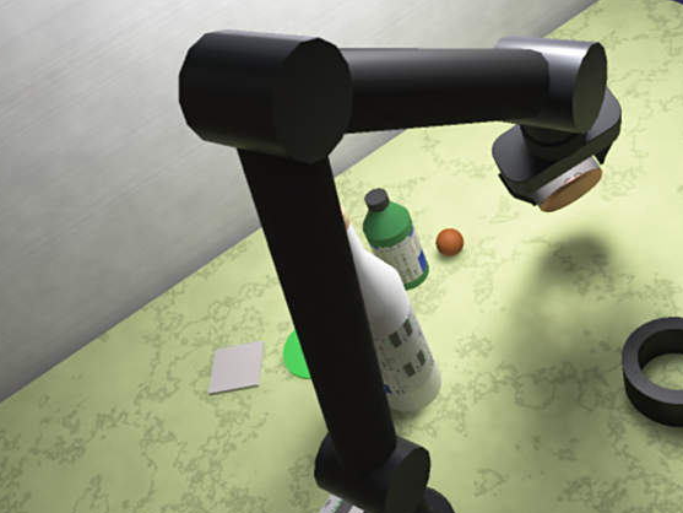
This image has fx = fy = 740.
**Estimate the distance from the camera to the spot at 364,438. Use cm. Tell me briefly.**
59.4 cm from the camera.

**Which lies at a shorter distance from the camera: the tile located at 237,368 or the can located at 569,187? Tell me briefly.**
The can is the nearer one.

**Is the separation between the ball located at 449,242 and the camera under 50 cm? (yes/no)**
no

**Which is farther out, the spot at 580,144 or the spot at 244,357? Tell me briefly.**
The farther one is the spot at 244,357.

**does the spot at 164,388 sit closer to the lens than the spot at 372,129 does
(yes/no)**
no

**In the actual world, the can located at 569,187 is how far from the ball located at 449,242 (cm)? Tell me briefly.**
Just about 20.5 cm.

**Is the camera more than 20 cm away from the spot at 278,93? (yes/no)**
yes

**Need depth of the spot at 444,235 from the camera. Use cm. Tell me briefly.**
Maybe 99.8 cm.

